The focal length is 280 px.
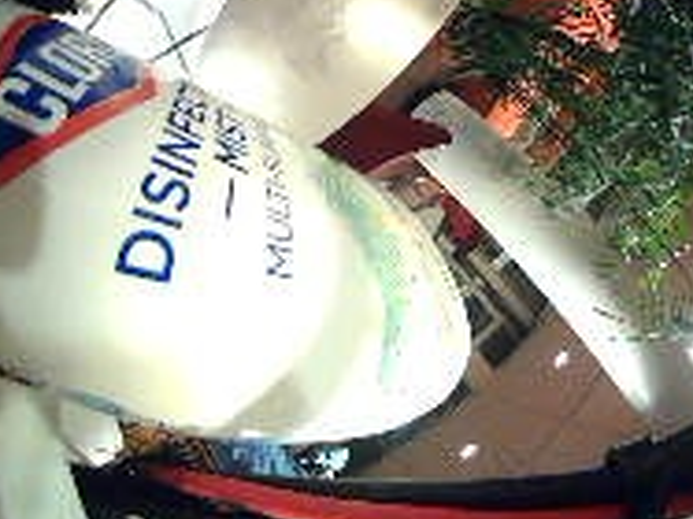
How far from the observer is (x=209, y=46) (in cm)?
19.0

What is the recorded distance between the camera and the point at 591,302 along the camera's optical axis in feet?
3.30

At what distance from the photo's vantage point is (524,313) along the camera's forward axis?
395.5cm

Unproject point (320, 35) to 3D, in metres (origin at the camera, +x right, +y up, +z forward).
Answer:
(-0.031, 0.237, 0.237)

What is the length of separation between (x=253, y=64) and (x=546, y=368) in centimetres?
460.3

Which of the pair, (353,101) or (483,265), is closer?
(353,101)

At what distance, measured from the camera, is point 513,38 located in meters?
0.59

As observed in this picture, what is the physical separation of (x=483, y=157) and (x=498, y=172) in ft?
0.38

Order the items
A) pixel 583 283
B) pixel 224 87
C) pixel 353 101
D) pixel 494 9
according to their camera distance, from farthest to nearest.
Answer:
pixel 583 283 → pixel 494 9 → pixel 353 101 → pixel 224 87

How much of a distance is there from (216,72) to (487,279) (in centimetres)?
475.4

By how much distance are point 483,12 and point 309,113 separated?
944 mm

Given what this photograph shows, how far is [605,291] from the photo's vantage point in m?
0.95

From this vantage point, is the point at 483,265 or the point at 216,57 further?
the point at 483,265

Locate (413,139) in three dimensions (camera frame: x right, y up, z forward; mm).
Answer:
(153, 270, 584)

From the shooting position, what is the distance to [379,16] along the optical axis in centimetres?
24.8

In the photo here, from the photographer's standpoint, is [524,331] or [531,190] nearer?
[531,190]

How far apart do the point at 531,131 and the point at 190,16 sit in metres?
3.07

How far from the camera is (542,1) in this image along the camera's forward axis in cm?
94.6

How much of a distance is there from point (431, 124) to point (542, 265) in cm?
96.6

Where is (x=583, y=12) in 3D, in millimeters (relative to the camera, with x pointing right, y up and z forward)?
(983, 932, 589)

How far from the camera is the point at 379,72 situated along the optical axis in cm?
32.6

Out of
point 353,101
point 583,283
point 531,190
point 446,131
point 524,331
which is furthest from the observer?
point 524,331

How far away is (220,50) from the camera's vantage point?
0.20 meters
